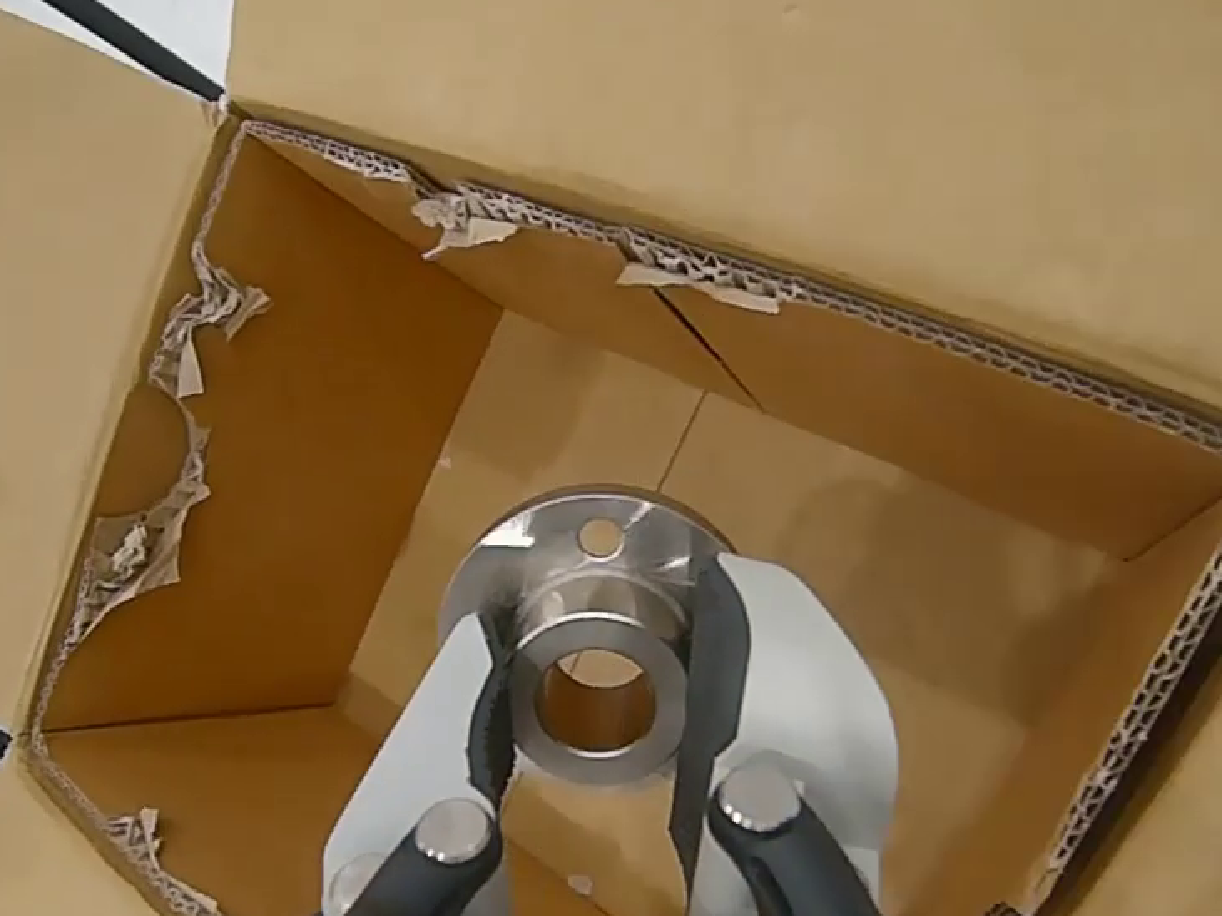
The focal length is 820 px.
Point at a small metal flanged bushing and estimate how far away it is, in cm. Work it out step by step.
Position in the image: (585, 580)
Opposite edges: (540, 767), (605, 489)
Span in the image = √((605 - 540)² + (767 - 489)²) = 285 px
Real span ≈ 4.7 cm
Distance = focal length · real span / span in the image = 820 · 4.7 / 285 = 13.5 cm
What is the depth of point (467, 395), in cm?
39.8
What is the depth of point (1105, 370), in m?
0.139
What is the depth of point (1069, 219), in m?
0.137
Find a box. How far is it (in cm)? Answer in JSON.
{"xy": [972, 151], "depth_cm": 14.3}
